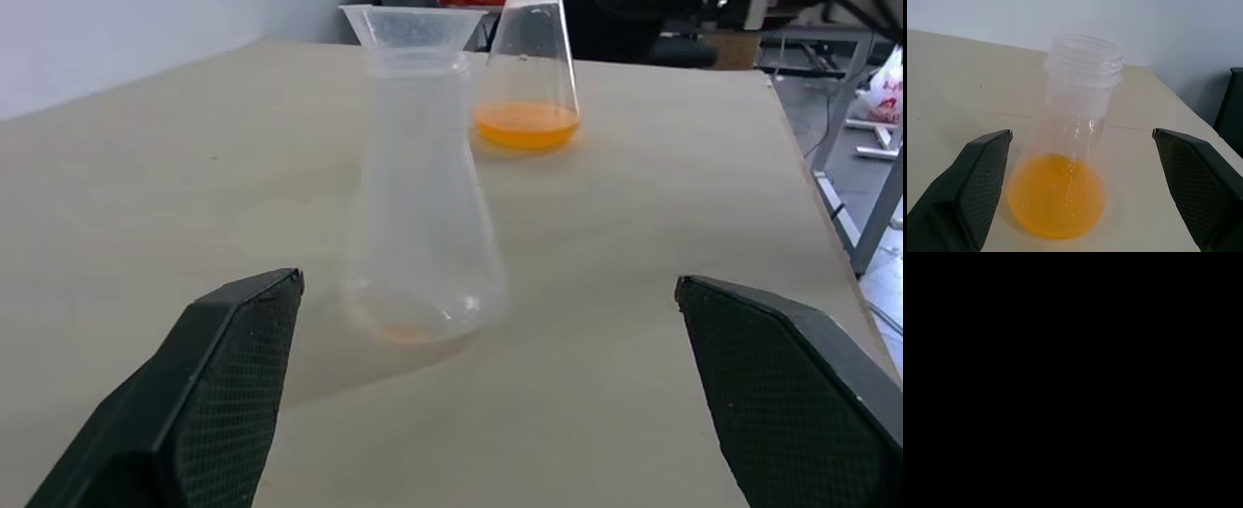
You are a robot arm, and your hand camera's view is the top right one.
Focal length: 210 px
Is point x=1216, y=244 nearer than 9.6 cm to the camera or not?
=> yes
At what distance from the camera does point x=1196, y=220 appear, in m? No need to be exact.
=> 0.07 m
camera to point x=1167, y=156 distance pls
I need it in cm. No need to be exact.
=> 9 cm
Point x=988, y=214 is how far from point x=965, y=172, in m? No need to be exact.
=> 0.02 m
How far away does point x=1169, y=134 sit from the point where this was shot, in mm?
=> 88 mm
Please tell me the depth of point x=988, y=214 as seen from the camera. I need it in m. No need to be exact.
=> 0.07 m
